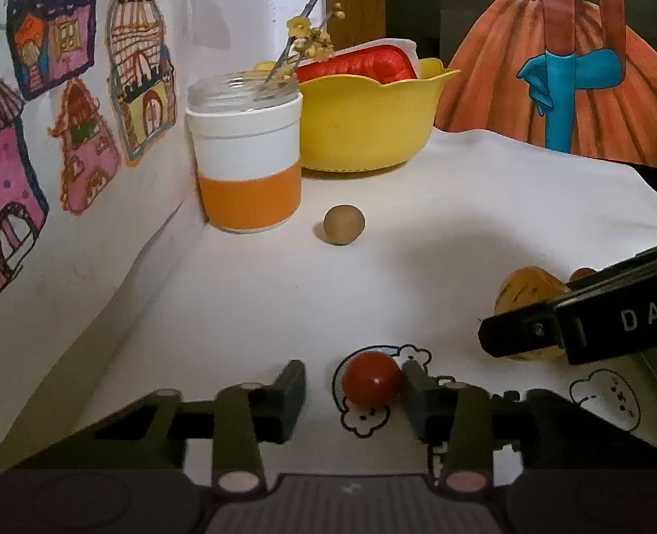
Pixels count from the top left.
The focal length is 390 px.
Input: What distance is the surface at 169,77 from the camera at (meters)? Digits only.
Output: 0.219
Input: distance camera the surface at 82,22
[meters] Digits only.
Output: 0.123
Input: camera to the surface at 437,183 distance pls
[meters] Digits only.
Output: 0.345
